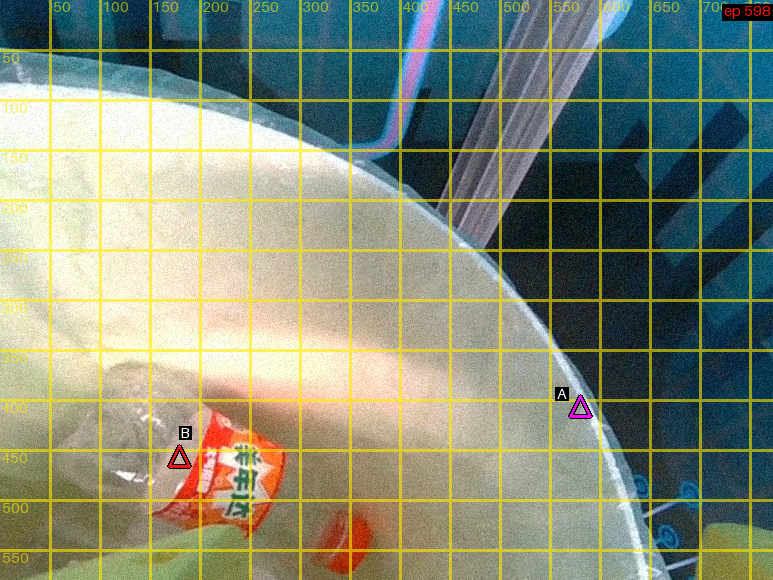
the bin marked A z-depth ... 16.9 centimeters
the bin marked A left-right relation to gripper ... right
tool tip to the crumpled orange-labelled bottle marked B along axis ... 13.8 centimeters
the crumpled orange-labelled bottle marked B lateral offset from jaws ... left: 12.7 centimeters
